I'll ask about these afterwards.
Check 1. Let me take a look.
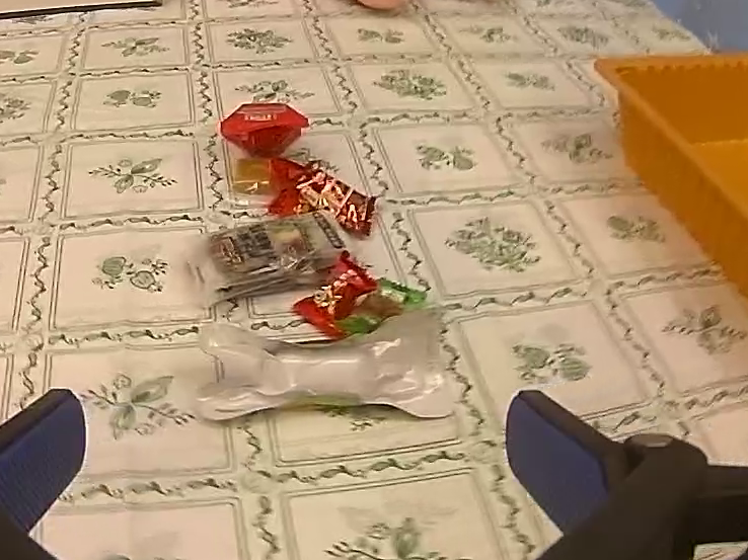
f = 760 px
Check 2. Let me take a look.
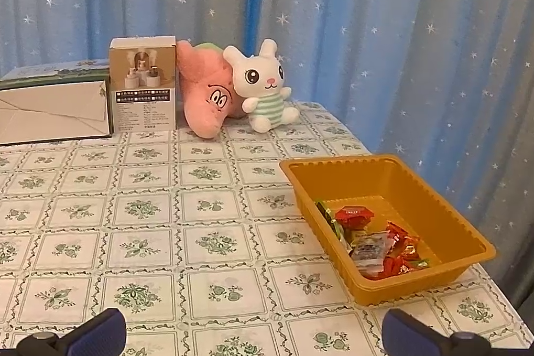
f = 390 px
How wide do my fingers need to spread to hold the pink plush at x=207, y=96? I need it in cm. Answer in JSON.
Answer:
{"answer_cm": 11.2}
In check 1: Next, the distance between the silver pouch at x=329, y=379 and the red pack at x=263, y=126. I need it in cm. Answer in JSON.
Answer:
{"answer_cm": 17.9}
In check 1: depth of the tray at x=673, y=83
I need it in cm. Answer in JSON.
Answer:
{"answer_cm": 50.1}
